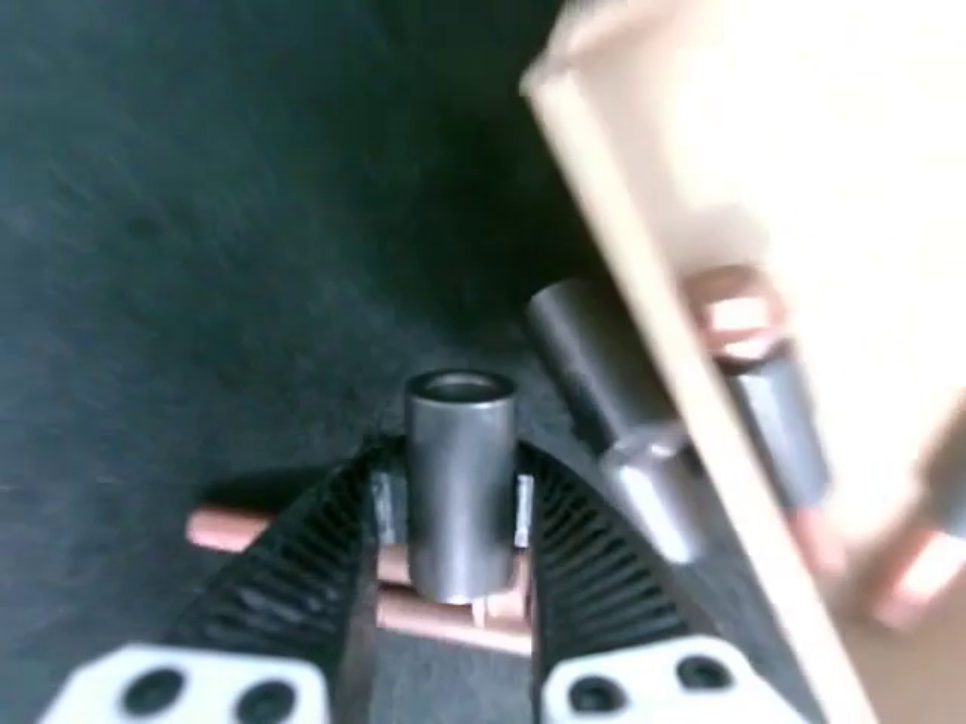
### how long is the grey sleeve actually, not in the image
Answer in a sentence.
It comes to about 4 cm.

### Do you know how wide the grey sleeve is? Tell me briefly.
About 2 cm across.

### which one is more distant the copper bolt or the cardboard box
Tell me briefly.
the copper bolt

